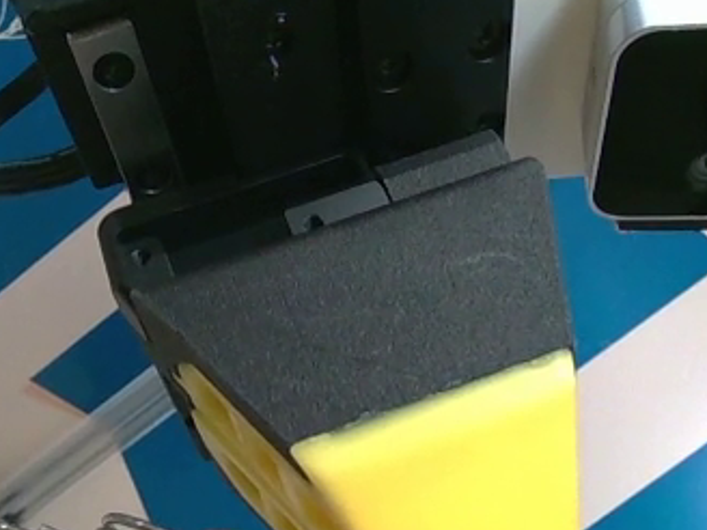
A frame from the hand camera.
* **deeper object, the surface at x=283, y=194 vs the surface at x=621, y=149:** the surface at x=621, y=149
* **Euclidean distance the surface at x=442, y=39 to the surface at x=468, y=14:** 0.2 in
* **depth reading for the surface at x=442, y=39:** 4.9 in
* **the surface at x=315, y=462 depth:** 3.7 in
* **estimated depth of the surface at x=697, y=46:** 5.3 in
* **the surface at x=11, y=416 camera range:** 34.4 in
